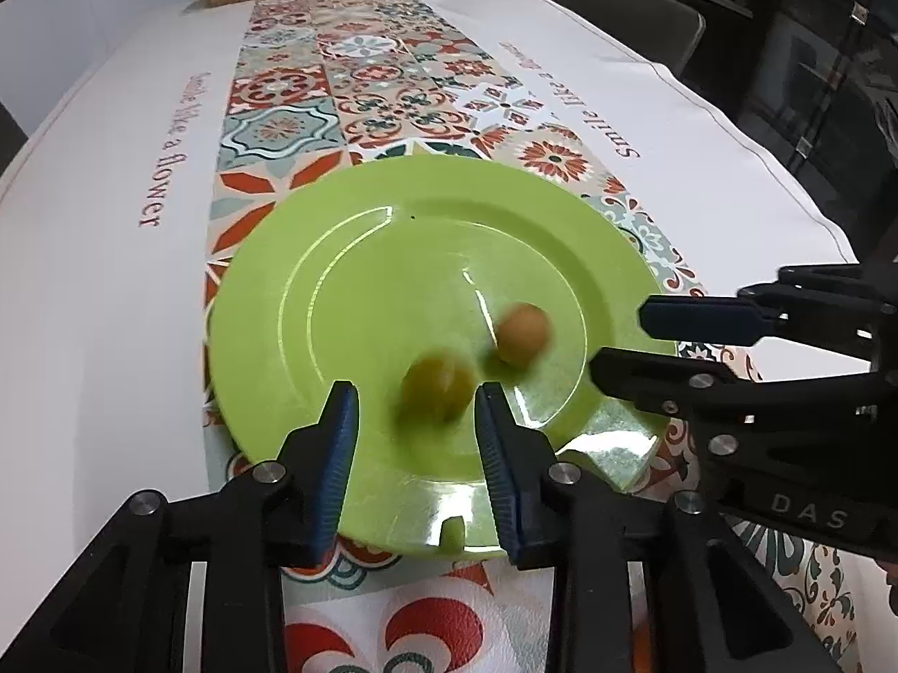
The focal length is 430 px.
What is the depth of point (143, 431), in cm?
15.8
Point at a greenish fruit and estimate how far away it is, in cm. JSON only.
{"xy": [432, 387], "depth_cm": 15.9}
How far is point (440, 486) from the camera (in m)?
0.14
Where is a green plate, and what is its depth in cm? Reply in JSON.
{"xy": [353, 245], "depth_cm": 22.4}
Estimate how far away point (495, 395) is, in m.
0.11
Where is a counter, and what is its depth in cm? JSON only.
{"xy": [62, 245], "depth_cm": 23.0}
